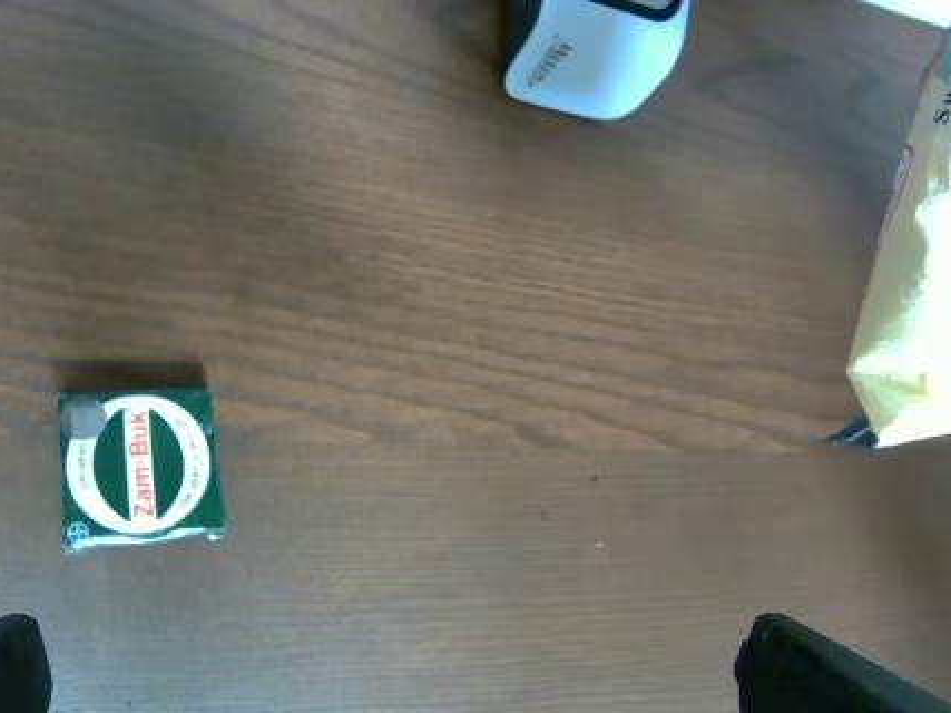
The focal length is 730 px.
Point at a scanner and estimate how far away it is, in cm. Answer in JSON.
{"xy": [593, 52], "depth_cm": 38.2}
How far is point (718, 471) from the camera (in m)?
0.426
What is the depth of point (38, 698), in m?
0.093
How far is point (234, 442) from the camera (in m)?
0.333
